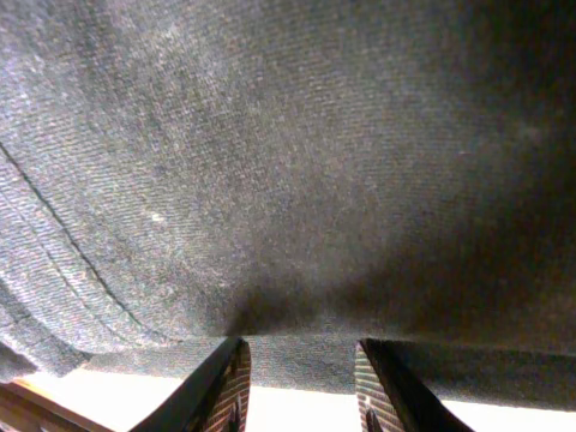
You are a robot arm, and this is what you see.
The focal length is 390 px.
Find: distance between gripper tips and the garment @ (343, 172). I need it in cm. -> approx. 4.8 cm
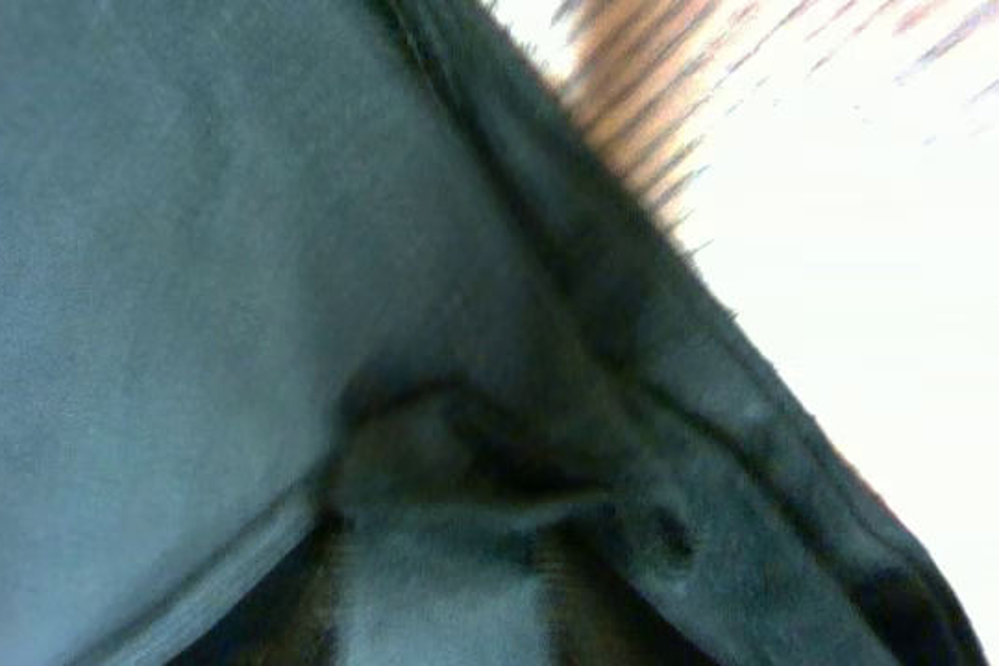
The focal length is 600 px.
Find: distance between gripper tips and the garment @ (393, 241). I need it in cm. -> approx. 4.9 cm
